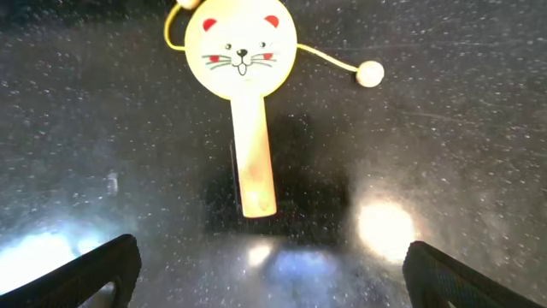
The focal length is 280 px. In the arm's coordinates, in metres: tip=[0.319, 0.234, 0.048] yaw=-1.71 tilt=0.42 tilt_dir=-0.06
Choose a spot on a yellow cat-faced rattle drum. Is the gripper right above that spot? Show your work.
Yellow cat-faced rattle drum: pixel (242, 44)
Where the gripper would land: (276, 213)
Gap right in the image ~ -0.017 m
Gap up in the image ~ 0.079 m
Image right, in the arm's axes = (cos(yaw), sin(yaw)) = (cos(-1.71), sin(-1.71)) = (-0.139, -0.990)
Image up, in the arm's axes = (-sin(yaw), cos(yaw)) = (0.990, -0.139)
Move = gap right * image right + gap up * image up = -0.017 * (-0.139, -0.990) + 0.079 * (0.990, -0.139) = (0.081, 0.006) m
New position = tip + move = (0.319, 0.234) + (0.081, 0.006) = (0.400, 0.240) m
Distance to move = sqrt(0.081**2 + 0.006**2) = 0.081 m
Lined up (within 0.02 m)? 0.081 >= 0.02, so no
